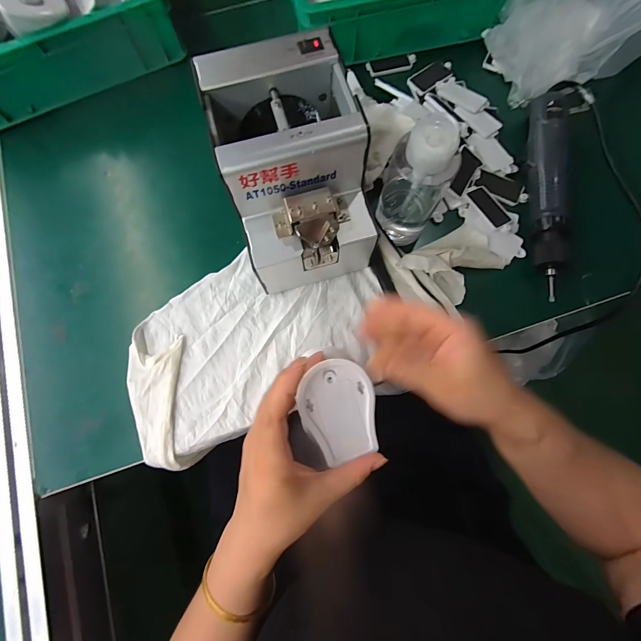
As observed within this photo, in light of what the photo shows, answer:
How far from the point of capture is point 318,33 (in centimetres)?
27.1

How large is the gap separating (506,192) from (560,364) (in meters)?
0.567

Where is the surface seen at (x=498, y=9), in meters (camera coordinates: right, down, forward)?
(0.238, -0.414, 0.413)

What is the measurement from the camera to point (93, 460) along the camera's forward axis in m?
0.417

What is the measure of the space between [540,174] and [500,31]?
0.214m

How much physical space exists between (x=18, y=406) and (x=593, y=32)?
792 millimetres

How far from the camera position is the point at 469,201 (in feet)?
1.252

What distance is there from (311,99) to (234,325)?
9.66 inches

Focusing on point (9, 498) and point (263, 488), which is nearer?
point (263, 488)

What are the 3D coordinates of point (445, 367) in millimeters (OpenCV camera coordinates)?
(93, 35, 230)

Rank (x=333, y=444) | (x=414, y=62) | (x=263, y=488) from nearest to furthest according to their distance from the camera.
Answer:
(x=263, y=488)
(x=333, y=444)
(x=414, y=62)

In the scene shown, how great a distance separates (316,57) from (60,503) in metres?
0.515

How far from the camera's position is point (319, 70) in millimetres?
278

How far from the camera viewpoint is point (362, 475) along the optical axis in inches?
9.78

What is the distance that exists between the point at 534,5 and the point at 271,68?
372mm

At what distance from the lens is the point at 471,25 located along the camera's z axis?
426 millimetres

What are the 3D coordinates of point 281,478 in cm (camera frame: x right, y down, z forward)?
(-2.8, 11.5, 22.5)

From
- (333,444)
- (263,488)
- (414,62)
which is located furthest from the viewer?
(414,62)

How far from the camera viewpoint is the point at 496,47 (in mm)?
418

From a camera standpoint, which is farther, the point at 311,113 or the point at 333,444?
the point at 311,113

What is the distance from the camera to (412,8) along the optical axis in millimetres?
393

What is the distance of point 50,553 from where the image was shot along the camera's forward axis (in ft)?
1.034
